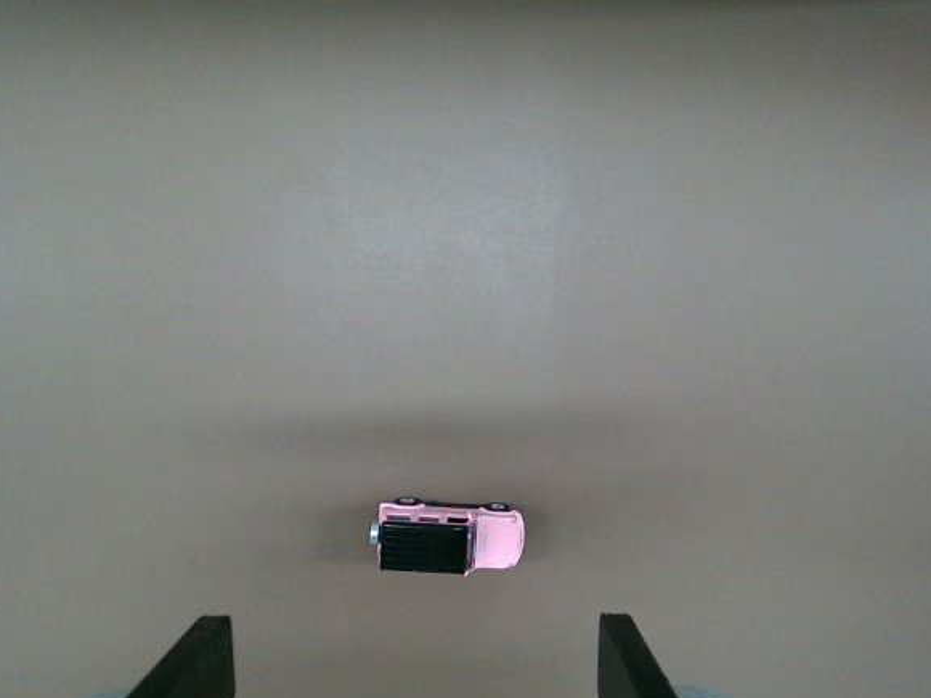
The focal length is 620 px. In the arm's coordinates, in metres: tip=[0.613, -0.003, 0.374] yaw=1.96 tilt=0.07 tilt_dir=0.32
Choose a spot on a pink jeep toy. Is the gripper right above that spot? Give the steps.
Pink jeep toy: at (448, 539)
Where the gripper would land: (446, 395)
Gap right in the image ≈ 0.002 m
Gap up in the image ≈ -0.107 m
Image right, in the arm's axes = (cos(yaw), sin(yaw)) = (cos(1.96), sin(1.96)) = (-0.379, 0.925)
Image up, in the arm's axes = (-sin(yaw), cos(yaw)) = (-0.925, -0.379)
Move = gap right × image right + gap up × image up = 0.002 × (-0.379, 0.925) + (-0.107) × (-0.925, -0.379) = (0.098, 0.042) m
Goal = tip + move = (0.613, -0.003) + (0.098, 0.042) = (0.711, 0.039) m
Length of the move = √(0.098² + 0.042²) = 0.107 m
Lined up (within 0.02 m)? 0.107 ≥ 0.02, so no
